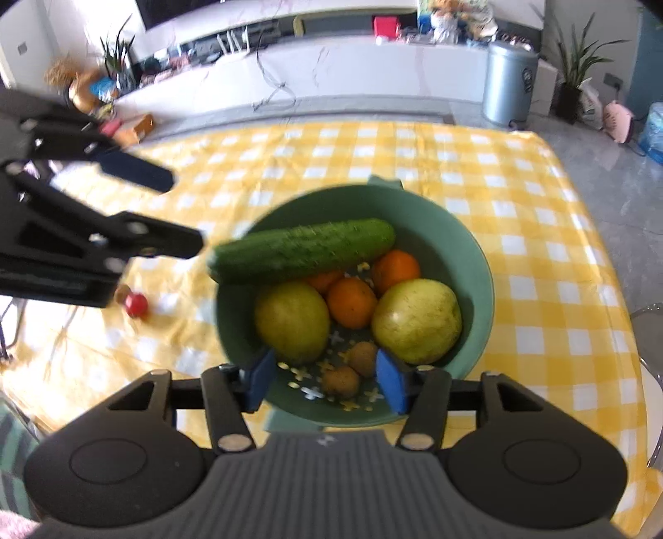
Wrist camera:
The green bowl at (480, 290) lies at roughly 7.9 in from the camera.
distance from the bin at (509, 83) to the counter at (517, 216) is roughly 47.4 in
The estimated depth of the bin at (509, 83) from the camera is 39.6 in.
